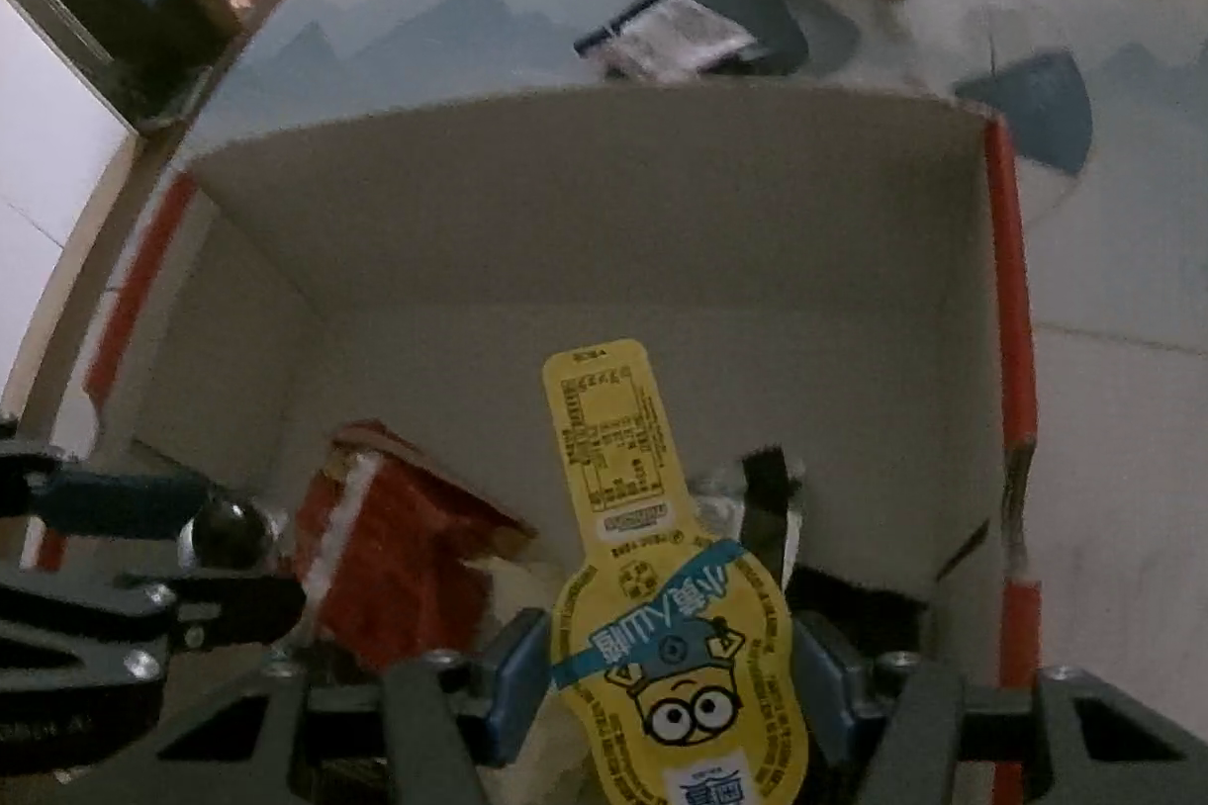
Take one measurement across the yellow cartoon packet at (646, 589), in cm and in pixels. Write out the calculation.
Physical size ≈ 4.2 cm
Edges: (558, 601), (768, 573)
Size in the image = √((768 − 558)² + (601 − 573)²) = 212 px
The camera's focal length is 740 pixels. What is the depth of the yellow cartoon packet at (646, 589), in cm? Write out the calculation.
Depth = focal length × physical size / size in the image = 740 × 4.2 / 212 = 14.7 cm
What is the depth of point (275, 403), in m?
0.28
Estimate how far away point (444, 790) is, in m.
0.06
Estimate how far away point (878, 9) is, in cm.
32.6
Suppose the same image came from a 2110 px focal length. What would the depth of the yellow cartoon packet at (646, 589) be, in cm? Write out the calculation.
Depth = focal length × physical size / size in the image = 2110 × 4.2 / 212 = 41.8 cm
